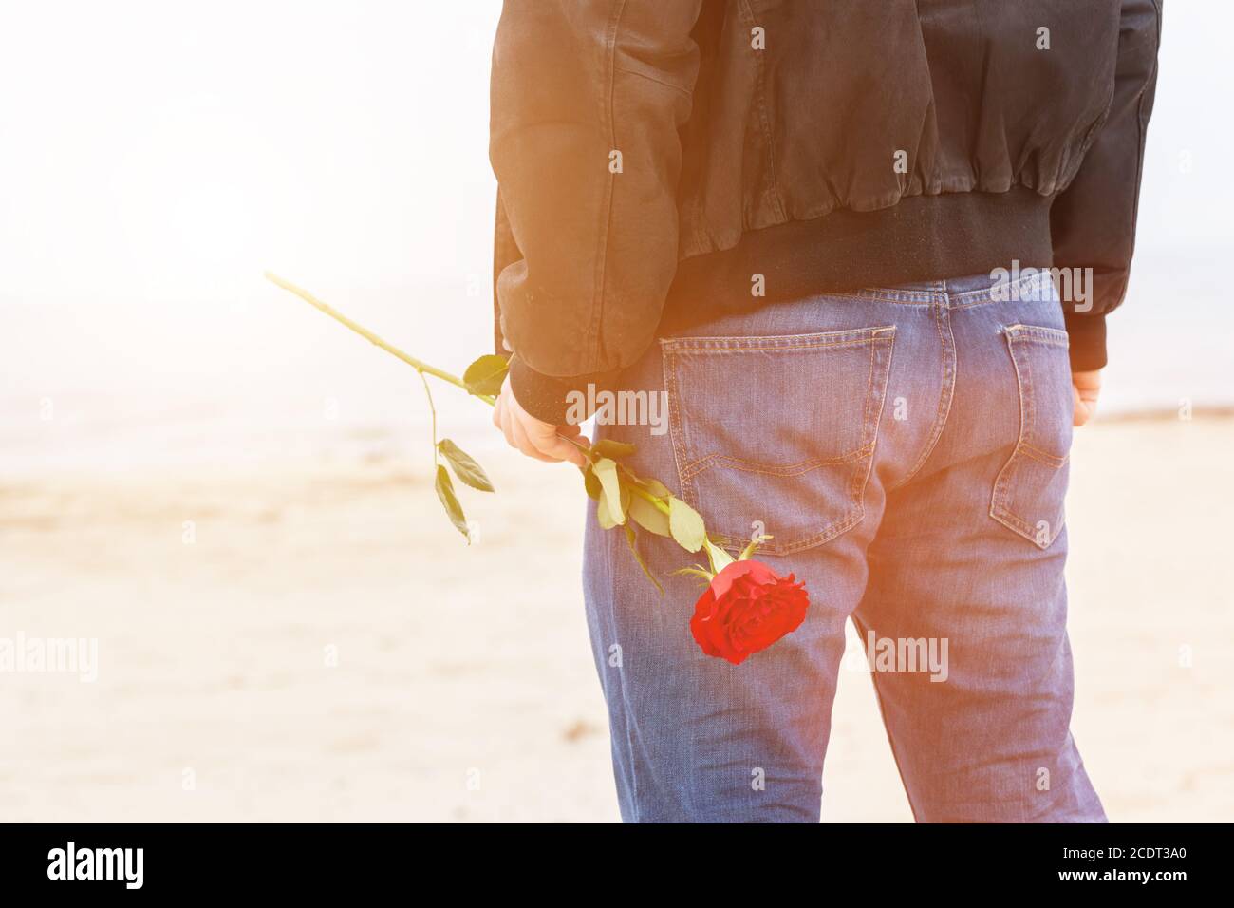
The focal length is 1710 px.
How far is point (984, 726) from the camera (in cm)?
126.9
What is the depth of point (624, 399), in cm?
121.0
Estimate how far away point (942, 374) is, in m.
1.163
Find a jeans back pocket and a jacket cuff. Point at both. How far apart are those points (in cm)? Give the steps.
Jeans back pocket: at (776, 430), depth ≈ 115.1 cm
Jacket cuff: at (556, 393), depth ≈ 119.7 cm
Difference in the image plane ≈ 15.1 cm
Depth difference = 119.7 - 115.1 = 4.6 cm
Total distance = √(difference in the image plane² + depth difference²) = √(15.1² + 4.6²) = 15.8 cm
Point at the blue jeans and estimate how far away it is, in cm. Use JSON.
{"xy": [872, 542], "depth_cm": 125.8}
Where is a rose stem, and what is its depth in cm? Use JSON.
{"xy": [371, 336], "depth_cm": 135.7}
